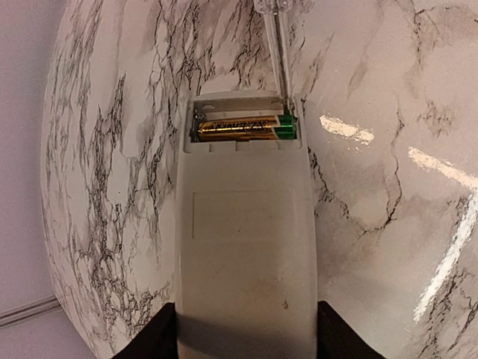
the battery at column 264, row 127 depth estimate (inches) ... 3.9
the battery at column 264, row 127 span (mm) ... 41
